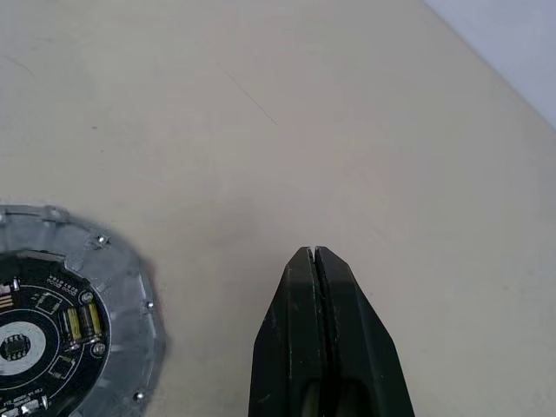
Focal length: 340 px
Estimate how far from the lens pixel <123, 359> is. About 106 mm.
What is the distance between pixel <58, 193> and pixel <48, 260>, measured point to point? About 24 mm.
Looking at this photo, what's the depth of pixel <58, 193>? About 119 mm.
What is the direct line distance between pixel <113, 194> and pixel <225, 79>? About 93 mm.
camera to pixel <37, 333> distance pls About 101 mm.
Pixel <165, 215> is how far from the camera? About 130 mm.
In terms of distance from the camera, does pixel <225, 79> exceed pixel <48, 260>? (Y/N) Y.
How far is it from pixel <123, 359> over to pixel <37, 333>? About 26 mm.
